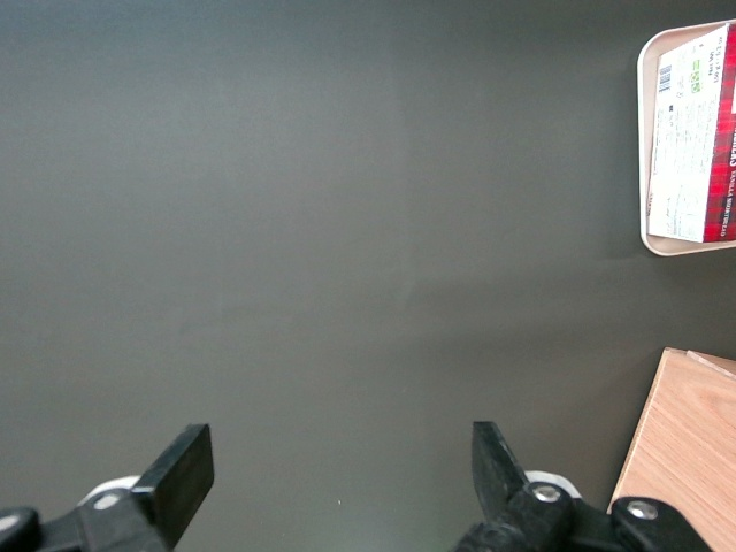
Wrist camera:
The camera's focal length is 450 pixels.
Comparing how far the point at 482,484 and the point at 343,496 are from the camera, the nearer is the point at 482,484.
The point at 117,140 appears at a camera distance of 21.1 inches.
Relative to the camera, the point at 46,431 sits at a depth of 24.1 inches.
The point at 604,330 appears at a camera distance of 22.8 inches.
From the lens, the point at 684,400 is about 21.1 inches away.
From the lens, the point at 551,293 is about 22.3 inches away.
